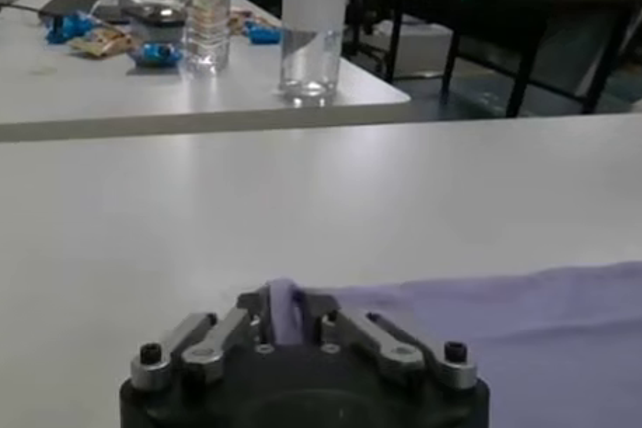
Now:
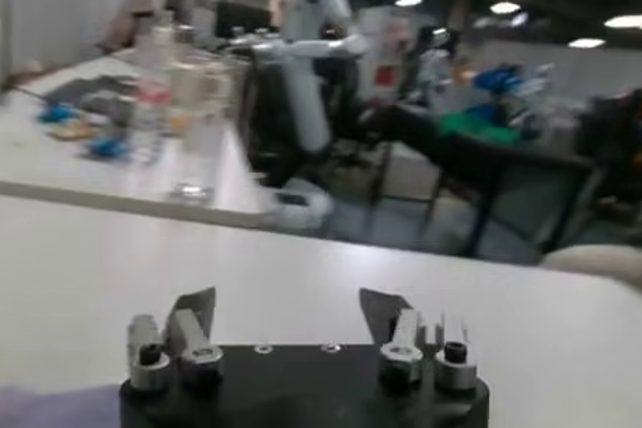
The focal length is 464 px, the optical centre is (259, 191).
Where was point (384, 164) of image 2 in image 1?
[394, 43]
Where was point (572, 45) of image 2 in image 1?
out of view
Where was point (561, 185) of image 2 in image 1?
[601, 28]
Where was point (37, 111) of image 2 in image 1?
[41, 32]
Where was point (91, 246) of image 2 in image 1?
[246, 189]
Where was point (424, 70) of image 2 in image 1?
out of view
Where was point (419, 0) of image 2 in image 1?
out of view
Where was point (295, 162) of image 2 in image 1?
hidden
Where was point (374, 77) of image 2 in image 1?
out of view
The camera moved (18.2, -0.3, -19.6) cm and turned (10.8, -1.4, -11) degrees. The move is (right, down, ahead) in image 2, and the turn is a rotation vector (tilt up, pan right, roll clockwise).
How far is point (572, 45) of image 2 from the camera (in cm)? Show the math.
Same point in image 1: out of view, so can't triangulate
Depth by eye ≈ 682.0 cm
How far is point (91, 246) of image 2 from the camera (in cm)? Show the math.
Same point in image 1: (246, 189)
Lens distortion: small
Corrected for the turn = (246, 189) rotated by (-10.8, 1.4, 11) degrees = (249, 275)
Parallax in x = 249 − 91 = 158 px
Pixels from centre = 249 − 259 = -10 px
Depth = (focal length × move right − pixels from centre × move ahead) / parallax = (464 × 18.2 − (-10) × (-19.6)) / 158 = (8444.8 − 196) / 158 = 8248.8 / 158 = 52.2 cm
